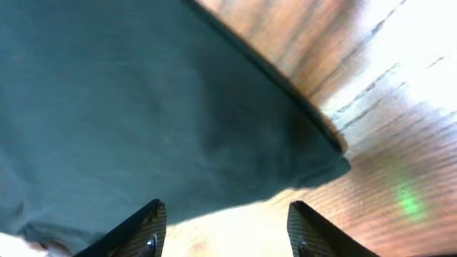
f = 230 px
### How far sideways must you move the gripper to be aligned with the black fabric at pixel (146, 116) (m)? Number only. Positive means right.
-0.041

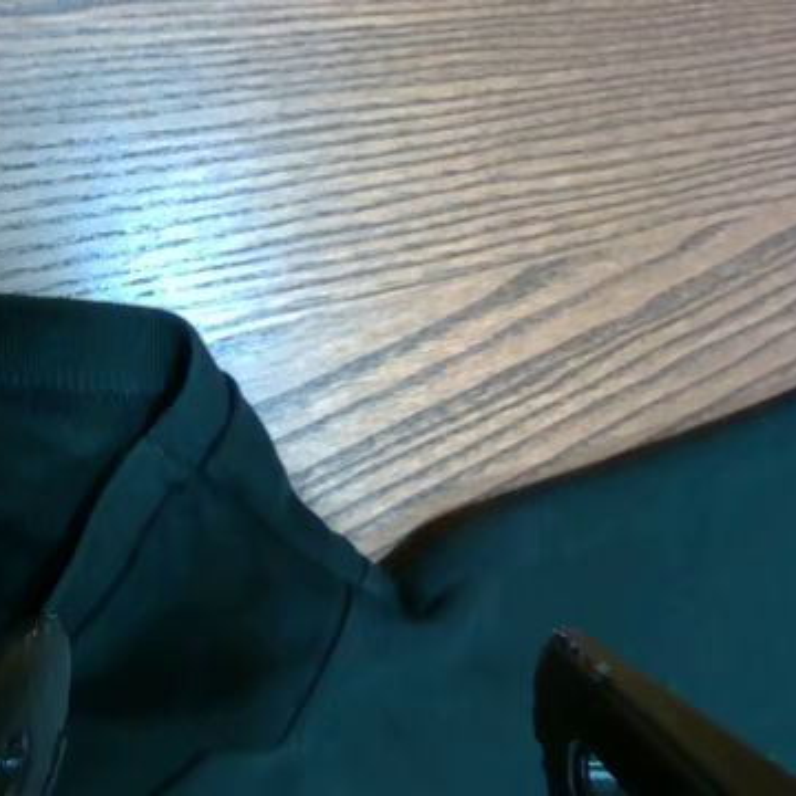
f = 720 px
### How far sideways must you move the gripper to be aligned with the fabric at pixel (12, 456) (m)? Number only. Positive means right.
-0.066

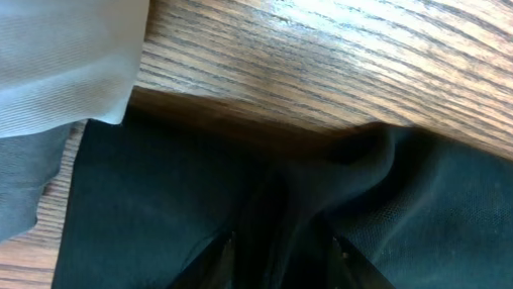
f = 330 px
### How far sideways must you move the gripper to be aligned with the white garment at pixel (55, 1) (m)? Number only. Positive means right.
-0.041

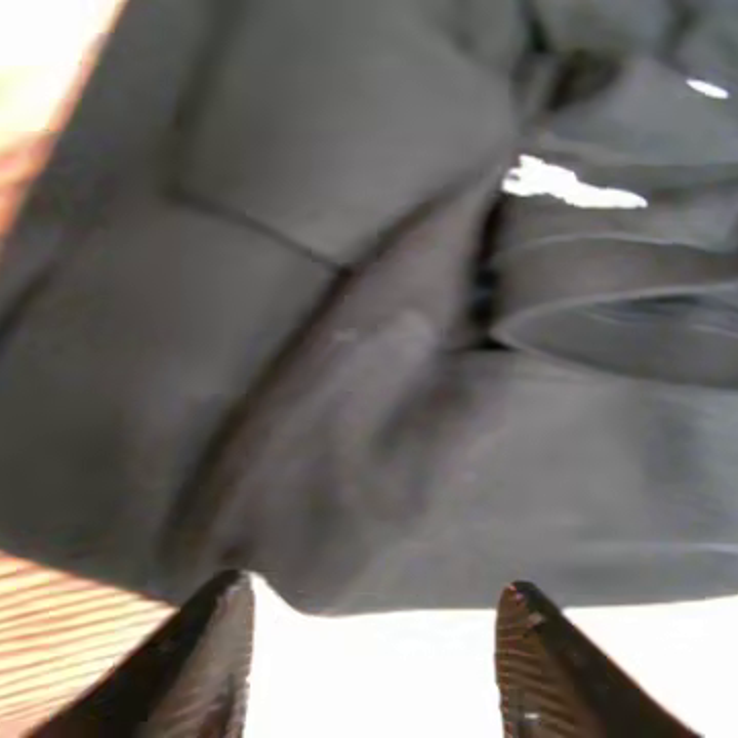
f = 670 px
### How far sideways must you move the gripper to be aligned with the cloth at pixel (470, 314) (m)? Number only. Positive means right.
0.026

